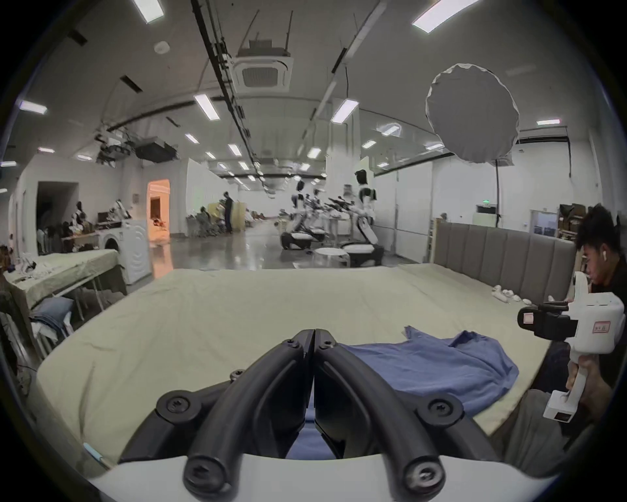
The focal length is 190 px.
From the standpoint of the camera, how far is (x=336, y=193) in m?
6.235

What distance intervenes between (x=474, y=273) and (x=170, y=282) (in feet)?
6.032

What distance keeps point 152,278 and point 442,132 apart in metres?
3.717

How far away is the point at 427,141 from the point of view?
6.921 metres

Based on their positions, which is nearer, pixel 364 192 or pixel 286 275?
pixel 286 275

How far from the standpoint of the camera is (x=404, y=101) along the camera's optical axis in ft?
15.308

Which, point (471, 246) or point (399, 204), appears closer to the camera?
point (471, 246)

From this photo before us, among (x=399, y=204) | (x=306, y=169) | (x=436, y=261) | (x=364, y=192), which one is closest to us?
(x=436, y=261)

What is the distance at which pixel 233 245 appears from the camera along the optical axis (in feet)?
15.898

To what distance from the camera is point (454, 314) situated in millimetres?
562

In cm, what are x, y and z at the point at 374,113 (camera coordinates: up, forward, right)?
(570.6, 600.0, 249.5)

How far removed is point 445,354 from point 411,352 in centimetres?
9.3

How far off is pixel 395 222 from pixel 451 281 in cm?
292.8

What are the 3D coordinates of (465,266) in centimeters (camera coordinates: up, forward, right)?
(-9.8, 100.1, 104.4)

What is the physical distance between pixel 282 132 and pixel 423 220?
7.409 m

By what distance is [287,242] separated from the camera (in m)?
4.062

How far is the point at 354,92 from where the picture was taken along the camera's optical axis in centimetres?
469.8

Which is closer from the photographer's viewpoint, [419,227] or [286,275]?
[286,275]

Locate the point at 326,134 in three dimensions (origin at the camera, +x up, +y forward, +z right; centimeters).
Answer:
(479.3, 659.1, 52.5)

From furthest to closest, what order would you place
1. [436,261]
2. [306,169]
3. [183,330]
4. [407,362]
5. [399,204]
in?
[306,169] → [399,204] → [436,261] → [183,330] → [407,362]

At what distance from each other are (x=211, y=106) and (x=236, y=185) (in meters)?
4.901

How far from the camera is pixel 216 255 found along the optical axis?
3.683 metres

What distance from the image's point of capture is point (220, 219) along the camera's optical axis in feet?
22.006
